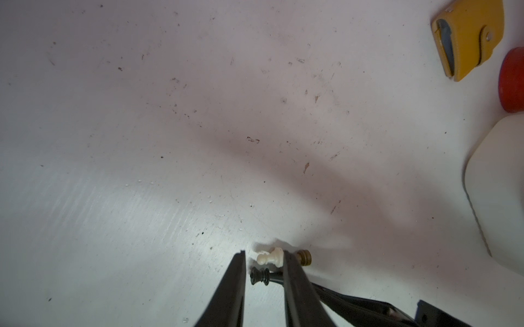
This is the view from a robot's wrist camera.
Before grasping the yellow wallet near 468,26, should you move the gripper right? (yes/no)
Yes
how far do the fingers have to go forward to get to the yellow wallet near 468,26
Estimated 7.6 inches.
wrist cam says up or down from the gripper axis for the yellow wallet near 468,26?
Nudge it up.
